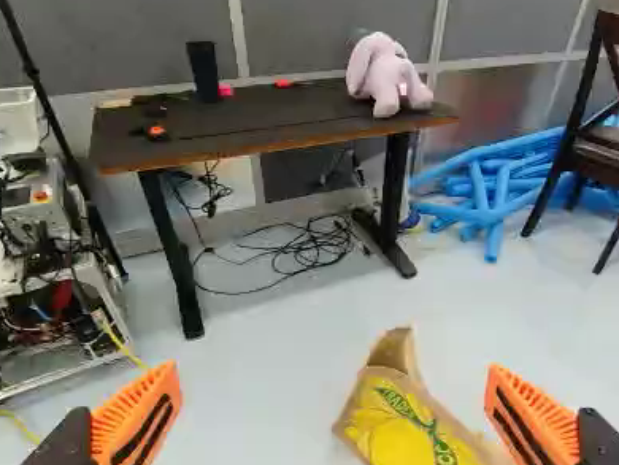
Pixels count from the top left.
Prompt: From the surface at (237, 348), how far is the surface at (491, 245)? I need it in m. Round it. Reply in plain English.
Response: About 1.2 m, straight-line.

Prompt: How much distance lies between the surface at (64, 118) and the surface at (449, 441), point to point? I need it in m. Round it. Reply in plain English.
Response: Looks like 1.6 m.

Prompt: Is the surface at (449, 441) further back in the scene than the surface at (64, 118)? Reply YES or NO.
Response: NO

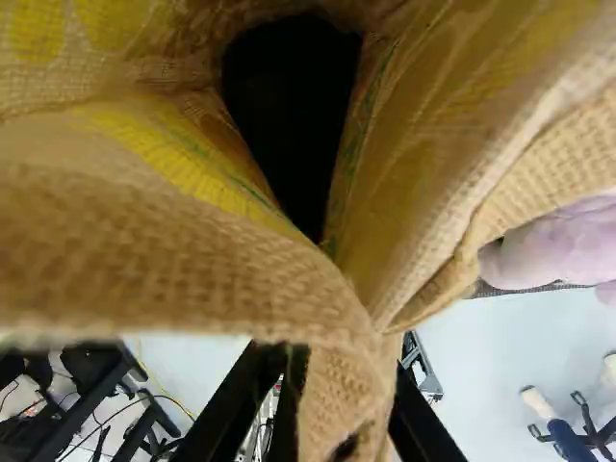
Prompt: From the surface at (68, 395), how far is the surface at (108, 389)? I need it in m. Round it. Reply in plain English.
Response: About 1.0 m, straight-line.

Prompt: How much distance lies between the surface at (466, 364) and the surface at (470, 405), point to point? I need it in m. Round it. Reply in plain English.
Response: Looks like 0.4 m.

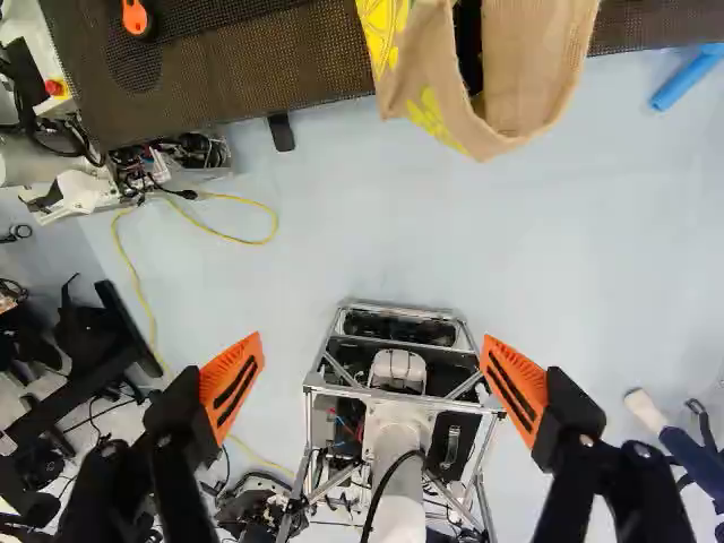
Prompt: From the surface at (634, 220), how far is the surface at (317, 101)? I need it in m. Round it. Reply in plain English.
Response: About 1.2 m, straight-line.

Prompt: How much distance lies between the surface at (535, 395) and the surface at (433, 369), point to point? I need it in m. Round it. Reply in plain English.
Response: Looks like 0.8 m.

